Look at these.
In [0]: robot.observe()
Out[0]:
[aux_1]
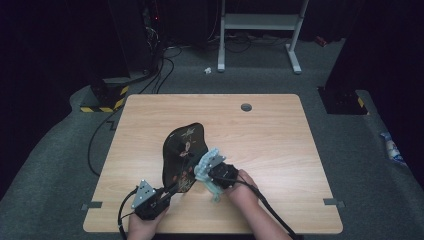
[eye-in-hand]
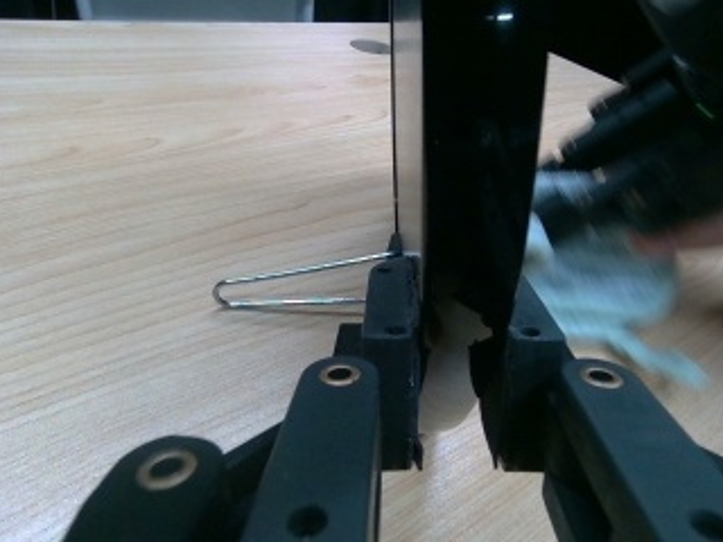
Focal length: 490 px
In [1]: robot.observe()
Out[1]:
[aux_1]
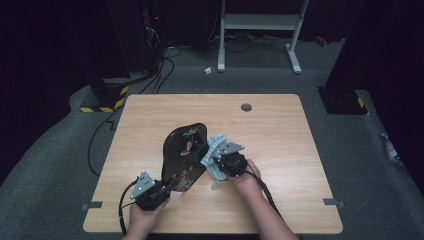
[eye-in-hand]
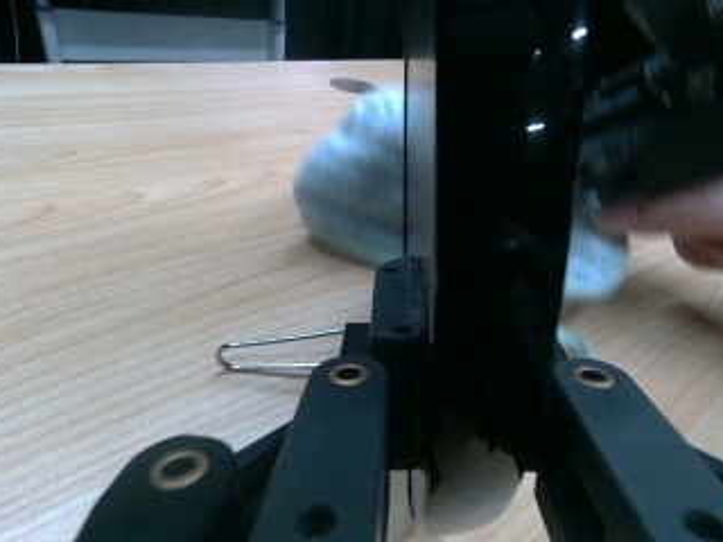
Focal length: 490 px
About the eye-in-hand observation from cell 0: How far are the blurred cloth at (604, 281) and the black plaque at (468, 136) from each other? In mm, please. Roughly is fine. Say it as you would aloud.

One hundred seventy-two millimetres

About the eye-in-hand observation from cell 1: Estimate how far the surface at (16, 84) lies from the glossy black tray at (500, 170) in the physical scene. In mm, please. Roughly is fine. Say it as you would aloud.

Four hundred forty millimetres

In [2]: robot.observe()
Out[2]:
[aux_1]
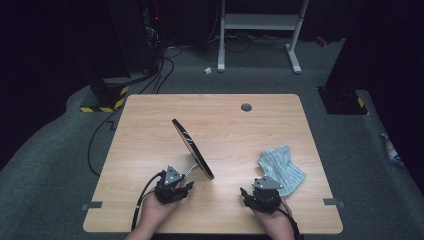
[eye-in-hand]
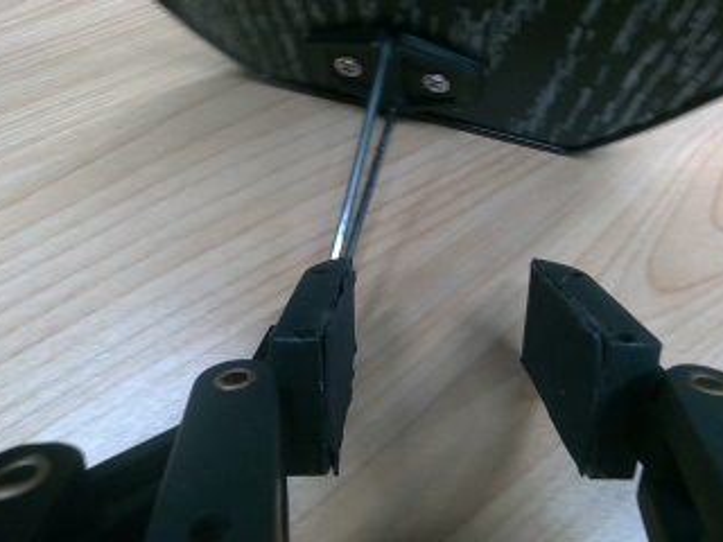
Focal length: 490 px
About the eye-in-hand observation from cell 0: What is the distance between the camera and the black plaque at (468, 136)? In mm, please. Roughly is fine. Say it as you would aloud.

Sixty-one millimetres

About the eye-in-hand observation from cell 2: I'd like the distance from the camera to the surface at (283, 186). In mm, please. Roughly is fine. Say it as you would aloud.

One hundred thirty-five millimetres

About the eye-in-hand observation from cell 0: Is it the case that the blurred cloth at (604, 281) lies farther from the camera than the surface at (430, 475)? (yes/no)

Yes

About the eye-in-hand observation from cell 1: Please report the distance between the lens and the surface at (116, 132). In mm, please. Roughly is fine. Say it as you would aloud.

Three hundred forty millimetres

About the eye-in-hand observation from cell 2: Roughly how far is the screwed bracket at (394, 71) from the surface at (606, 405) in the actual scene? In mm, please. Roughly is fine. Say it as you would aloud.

Ninety-three millimetres

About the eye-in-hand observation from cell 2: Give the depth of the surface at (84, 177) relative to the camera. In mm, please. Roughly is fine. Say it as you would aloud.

One hundred thirty-eight millimetres

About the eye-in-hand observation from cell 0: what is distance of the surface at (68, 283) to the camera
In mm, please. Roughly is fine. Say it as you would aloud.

One hundred ninety-eight millimetres

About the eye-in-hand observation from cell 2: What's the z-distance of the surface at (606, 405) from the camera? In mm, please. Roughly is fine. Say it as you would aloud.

Sixty-eight millimetres

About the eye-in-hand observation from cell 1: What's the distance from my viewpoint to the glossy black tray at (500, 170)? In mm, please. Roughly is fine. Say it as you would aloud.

Fifty-five millimetres

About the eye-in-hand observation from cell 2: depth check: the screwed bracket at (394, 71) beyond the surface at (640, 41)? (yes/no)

Yes

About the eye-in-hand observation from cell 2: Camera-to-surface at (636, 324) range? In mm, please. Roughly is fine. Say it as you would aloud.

Sixty-nine millimetres

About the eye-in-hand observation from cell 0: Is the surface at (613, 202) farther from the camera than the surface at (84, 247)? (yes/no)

No

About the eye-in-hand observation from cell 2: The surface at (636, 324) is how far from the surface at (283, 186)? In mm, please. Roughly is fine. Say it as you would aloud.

Ninety-five millimetres

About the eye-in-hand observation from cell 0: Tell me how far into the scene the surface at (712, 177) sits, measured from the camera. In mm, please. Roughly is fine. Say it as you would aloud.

One hundred fifty-two millimetres

